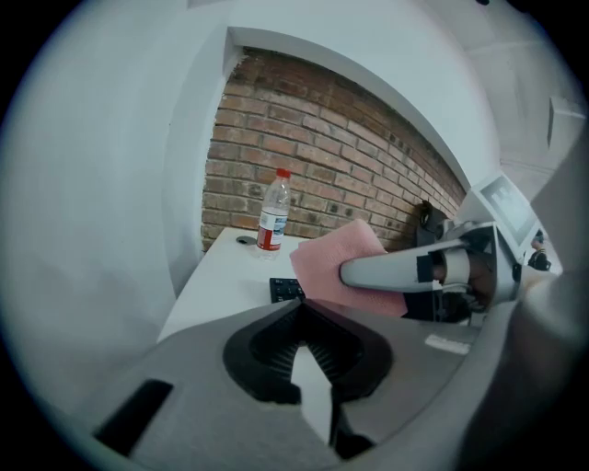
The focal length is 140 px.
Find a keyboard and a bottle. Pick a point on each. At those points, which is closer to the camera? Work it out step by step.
Keyboard: pixel (282, 288), depth ≈ 23.6 cm
Bottle: pixel (277, 200), depth ≈ 30.4 cm
Depths: 23.6 < 30.4
Answer: keyboard
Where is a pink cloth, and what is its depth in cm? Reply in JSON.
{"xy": [317, 258], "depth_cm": 14.2}
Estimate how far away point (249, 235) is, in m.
0.48
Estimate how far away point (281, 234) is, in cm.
33.5
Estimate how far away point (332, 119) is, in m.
0.44
